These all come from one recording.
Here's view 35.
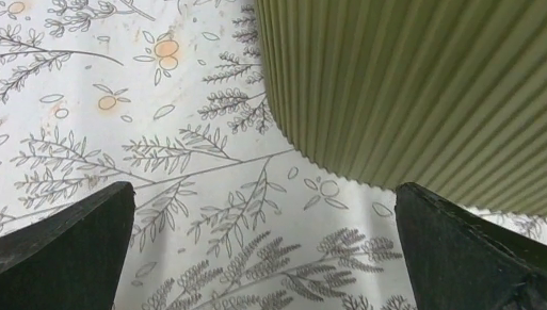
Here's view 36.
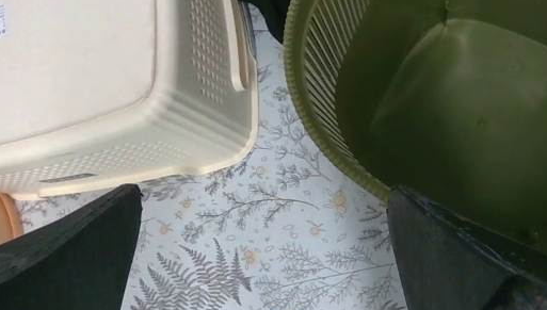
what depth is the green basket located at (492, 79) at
Approx. 47.5 centimeters.

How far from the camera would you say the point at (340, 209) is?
Approx. 49.6 centimeters.

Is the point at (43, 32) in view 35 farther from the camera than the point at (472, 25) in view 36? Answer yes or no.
No.

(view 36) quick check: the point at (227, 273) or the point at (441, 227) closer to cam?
The point at (441, 227).

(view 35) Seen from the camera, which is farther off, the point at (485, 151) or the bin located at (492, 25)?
The point at (485, 151).

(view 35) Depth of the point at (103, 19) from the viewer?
Approx. 25.0 centimeters.

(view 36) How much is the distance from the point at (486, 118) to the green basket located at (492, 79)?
Approx. 4.2 centimeters.

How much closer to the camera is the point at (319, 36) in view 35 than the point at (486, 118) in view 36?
33.1 centimeters.

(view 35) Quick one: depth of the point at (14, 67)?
Approx. 23.6 centimeters.

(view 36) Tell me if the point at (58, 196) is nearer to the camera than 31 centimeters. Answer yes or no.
No.

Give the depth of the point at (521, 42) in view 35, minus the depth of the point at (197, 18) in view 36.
-29.0 centimeters.

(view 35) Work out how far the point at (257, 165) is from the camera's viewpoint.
Approx. 21.2 centimeters.

